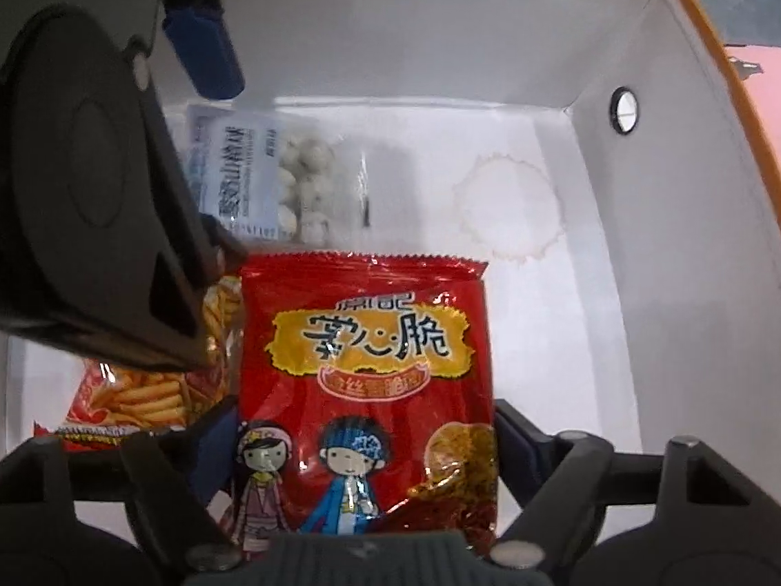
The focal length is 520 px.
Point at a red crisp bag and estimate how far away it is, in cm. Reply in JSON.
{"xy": [365, 369], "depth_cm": 13.0}
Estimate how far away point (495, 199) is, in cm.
23.9
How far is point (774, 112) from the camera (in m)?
0.305
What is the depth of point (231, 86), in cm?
17.0
